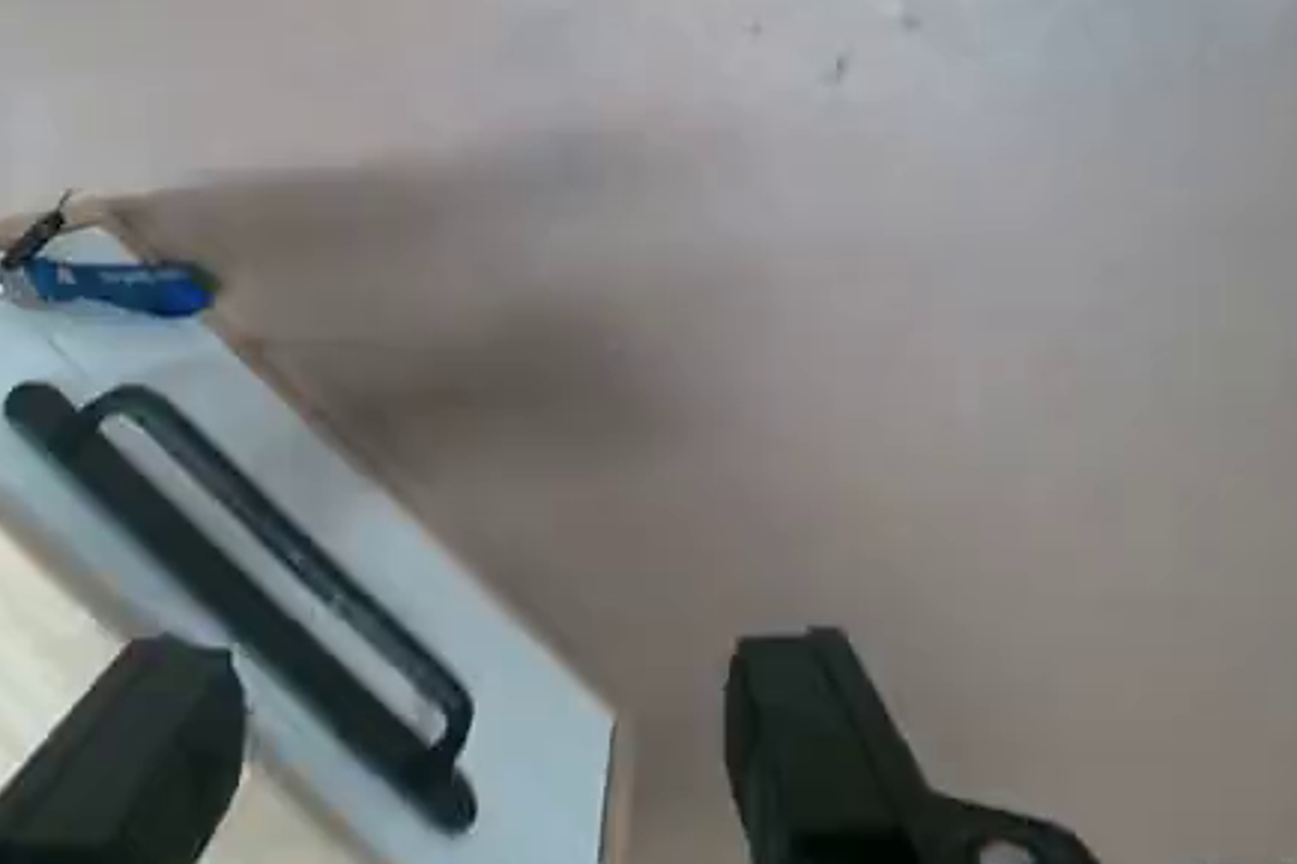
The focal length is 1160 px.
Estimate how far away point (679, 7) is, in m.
0.477
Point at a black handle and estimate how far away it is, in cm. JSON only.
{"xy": [413, 763], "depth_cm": 37.7}
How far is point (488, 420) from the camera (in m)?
0.519
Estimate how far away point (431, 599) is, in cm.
47.9
